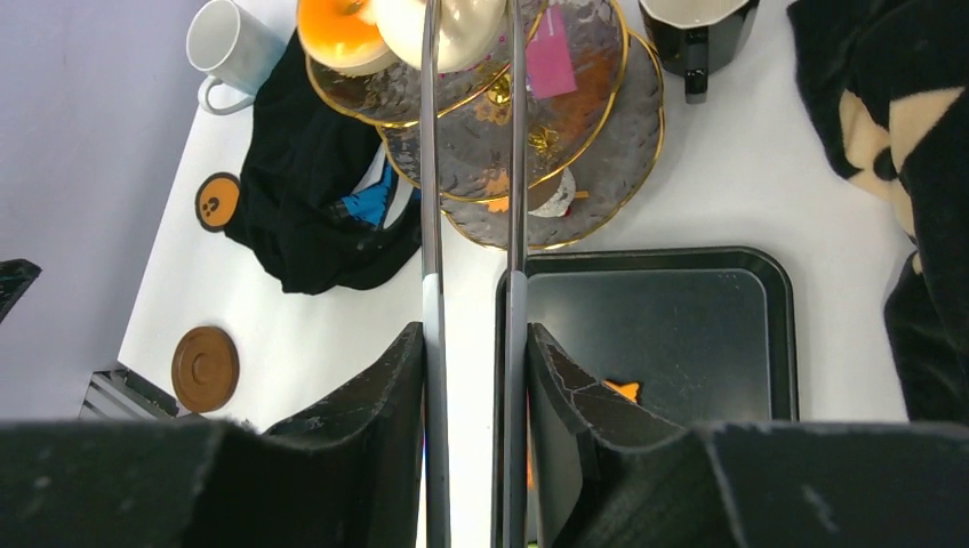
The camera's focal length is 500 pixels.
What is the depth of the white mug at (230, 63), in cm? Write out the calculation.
Physical size ≈ 9.9 cm
Endpoints: (187, 37), (262, 82)
Size in pixels = √((262 - 187)² + (82 - 37)²) = 87 px
Depth = focal length · physical size / size in pixels = 500 · 9.9 / 87 = 56.9 cm
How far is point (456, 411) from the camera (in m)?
0.49
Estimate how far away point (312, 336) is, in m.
0.57
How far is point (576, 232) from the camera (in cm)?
42.8
